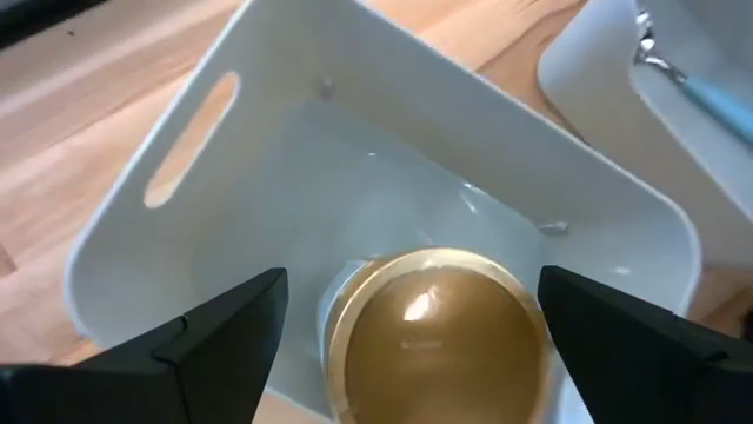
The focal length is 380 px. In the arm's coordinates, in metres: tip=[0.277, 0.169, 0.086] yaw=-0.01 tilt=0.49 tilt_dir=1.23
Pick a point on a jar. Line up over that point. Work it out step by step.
Jar: at (439, 333)
Where the gripper would land: (415, 282)
Error right in the image ≈ 0.003 m
Error up in the image ≈ -0.012 m
Image right, in the arm's axes = (cos(yaw), sin(yaw)) = (cos(-0.01), sin(-0.01)) = (1.000, -0.010)
Image up, in the arm's axes = (-sin(yaw), cos(yaw)) = (0.010, 1.000)
Move = error right * image right + error up * image up = 0.003 * (1.000, -0.010) + (-0.012) * (0.010, 1.000) = (0.003, -0.012) m
Goal = tip + move = (0.277, 0.169) + (0.003, -0.012) = (0.280, 0.157) m
Distance to move = sqrt(0.003^2 + (-0.012)^2) = 0.012 m
Lined up before the move (within 0.02 m)? 0.012 < 0.02, so yes
